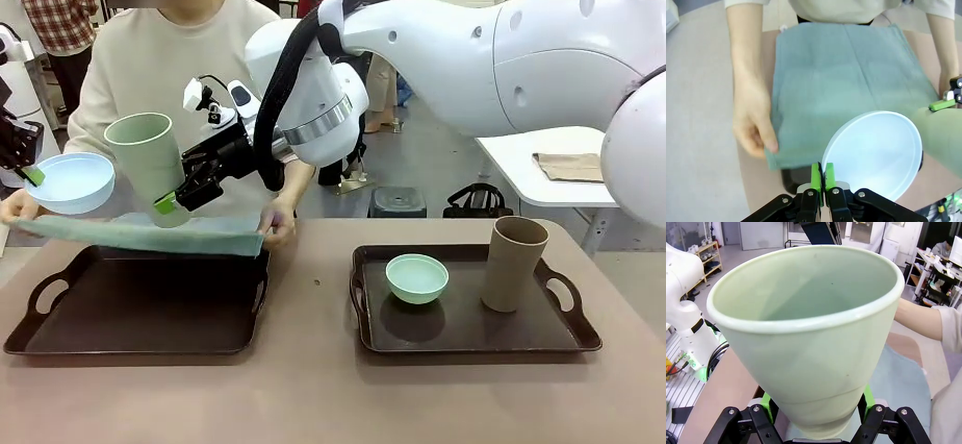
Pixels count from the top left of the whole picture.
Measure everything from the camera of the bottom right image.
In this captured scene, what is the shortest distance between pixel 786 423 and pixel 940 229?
3.864 metres

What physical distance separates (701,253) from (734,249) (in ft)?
5.277

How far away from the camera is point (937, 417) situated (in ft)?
0.970

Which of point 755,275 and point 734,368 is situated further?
point 734,368

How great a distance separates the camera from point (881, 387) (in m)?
0.381

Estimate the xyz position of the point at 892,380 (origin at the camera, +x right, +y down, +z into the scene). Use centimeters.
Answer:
(20.6, 11.7, 41.3)

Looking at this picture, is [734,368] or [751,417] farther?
[734,368]

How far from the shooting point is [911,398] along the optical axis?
0.374 metres

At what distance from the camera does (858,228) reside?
2902 mm

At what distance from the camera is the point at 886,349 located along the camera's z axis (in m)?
0.483

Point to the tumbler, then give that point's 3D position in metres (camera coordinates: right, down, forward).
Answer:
(804, 328), at (-0.003, -0.002, 0.045)

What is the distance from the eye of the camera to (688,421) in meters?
0.292

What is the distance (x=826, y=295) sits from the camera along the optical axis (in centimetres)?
11.6

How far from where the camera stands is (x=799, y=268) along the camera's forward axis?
10.5 centimetres

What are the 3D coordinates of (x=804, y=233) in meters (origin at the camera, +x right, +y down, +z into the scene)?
(-0.259, -2.258, 3.194)

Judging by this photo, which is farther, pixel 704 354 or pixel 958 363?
pixel 958 363

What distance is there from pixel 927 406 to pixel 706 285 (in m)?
3.083

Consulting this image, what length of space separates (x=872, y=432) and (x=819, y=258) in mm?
109
